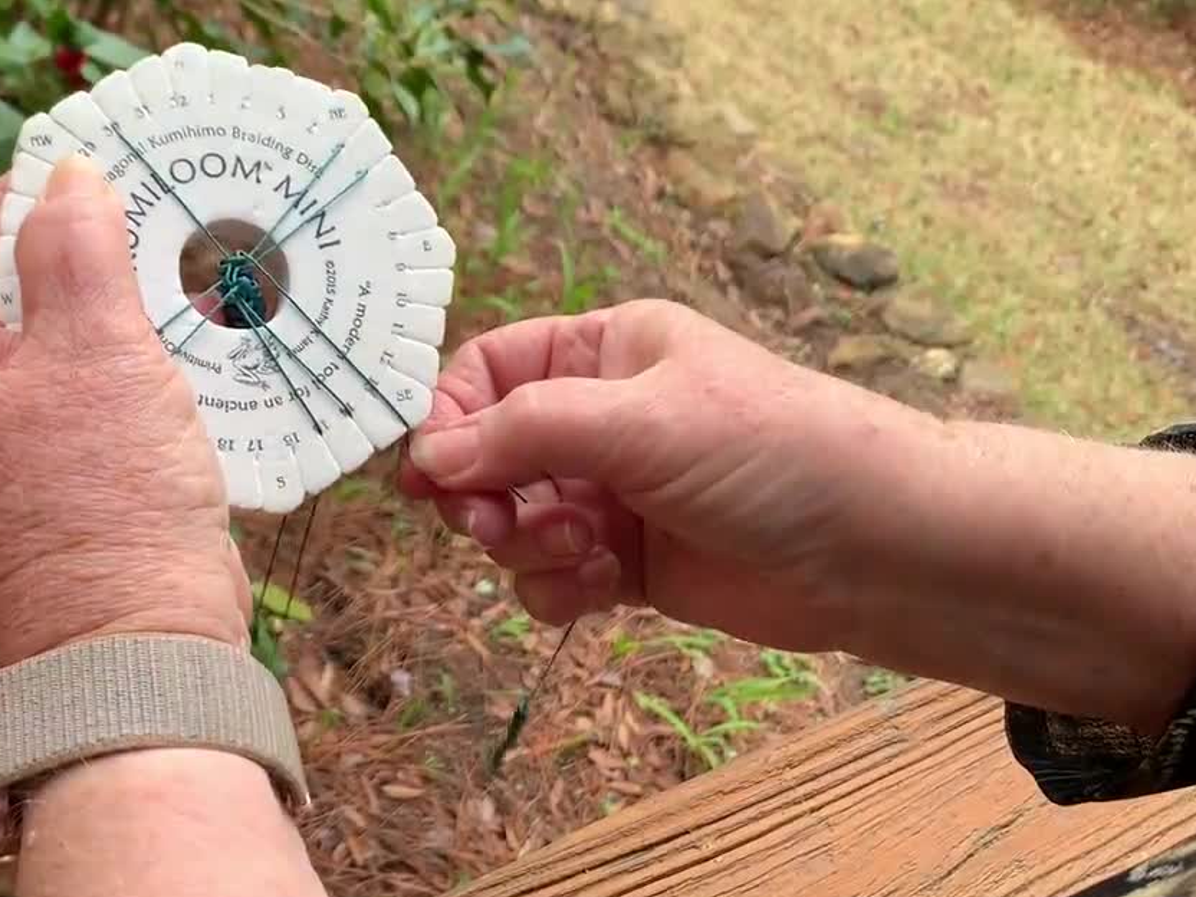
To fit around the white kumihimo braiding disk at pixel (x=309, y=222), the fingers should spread 107 mm.
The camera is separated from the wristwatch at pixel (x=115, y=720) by 343 mm.
